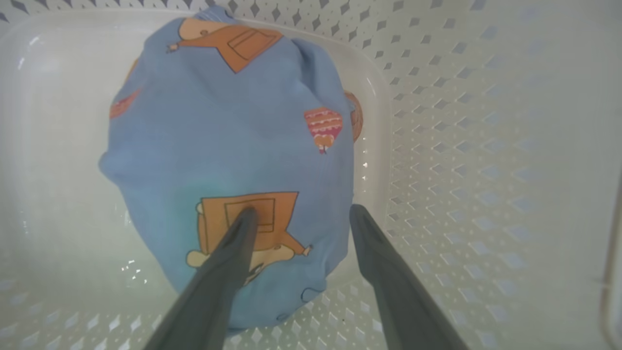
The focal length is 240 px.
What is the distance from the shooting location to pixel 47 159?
5.91 inches

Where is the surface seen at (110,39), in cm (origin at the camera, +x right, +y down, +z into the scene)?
(-12.5, -9.3, 14.2)

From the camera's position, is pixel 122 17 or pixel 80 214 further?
pixel 80 214

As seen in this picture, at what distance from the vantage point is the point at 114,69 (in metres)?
0.149

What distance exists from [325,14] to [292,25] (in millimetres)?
21

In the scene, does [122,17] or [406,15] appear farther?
[122,17]

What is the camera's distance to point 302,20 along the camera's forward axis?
0.133 m

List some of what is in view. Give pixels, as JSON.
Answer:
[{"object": "cream basket", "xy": [462, 122]}, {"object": "clothes", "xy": [229, 145]}]

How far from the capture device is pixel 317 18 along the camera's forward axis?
13.0 centimetres

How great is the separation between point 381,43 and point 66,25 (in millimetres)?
183

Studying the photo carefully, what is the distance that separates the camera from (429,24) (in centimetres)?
10.5

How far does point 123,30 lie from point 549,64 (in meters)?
0.216

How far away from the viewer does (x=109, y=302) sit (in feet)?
0.487

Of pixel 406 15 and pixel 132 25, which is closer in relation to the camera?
pixel 406 15

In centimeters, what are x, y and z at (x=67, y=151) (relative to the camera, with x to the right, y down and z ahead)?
(-16.2, -2.4, 15.3)

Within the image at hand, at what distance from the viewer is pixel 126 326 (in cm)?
14.0

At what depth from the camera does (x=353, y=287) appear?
16.3 centimetres
